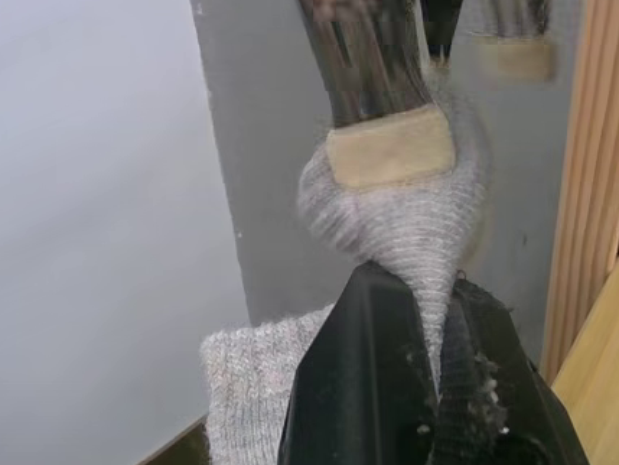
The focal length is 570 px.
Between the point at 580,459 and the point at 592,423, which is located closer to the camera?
the point at 580,459

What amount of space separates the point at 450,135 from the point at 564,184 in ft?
1.259

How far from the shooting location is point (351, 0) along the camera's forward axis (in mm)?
84

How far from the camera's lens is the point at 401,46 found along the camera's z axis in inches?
3.50

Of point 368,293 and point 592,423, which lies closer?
point 368,293

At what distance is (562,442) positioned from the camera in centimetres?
6.0

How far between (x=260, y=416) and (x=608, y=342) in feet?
1.080

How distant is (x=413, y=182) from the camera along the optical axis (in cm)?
8.8

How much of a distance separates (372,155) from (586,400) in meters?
0.292

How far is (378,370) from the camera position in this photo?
6.4 cm

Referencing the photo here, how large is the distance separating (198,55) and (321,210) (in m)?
0.865

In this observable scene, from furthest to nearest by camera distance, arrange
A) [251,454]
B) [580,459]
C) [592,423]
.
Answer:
1. [592,423]
2. [251,454]
3. [580,459]

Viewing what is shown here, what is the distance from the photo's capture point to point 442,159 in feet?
0.289

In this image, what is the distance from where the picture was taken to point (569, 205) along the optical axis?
43.1 cm

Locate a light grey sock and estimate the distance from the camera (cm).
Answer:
[396, 217], 8.5 cm

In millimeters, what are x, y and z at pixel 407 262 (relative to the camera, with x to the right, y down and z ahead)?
(14, 4, 82)

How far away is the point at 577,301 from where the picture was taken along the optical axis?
0.454 m

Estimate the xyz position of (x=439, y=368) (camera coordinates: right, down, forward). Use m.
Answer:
(0.017, 0.018, 0.073)
